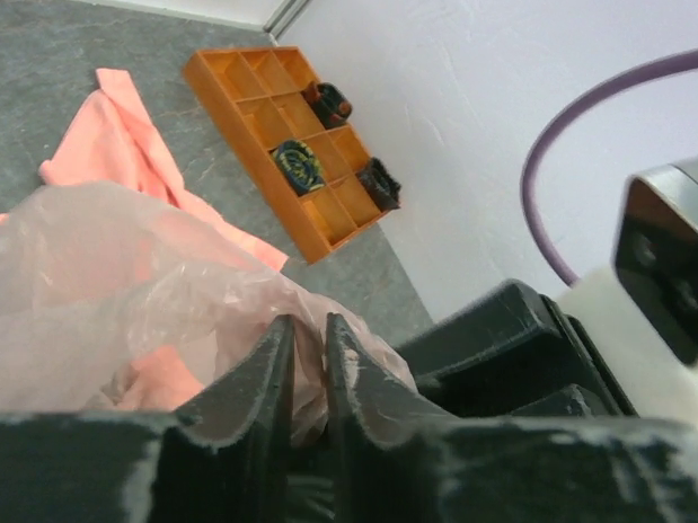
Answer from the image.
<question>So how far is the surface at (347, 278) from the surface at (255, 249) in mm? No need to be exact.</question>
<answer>186</answer>
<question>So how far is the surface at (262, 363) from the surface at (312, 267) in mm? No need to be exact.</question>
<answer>625</answer>
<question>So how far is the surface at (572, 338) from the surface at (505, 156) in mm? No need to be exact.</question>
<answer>695</answer>
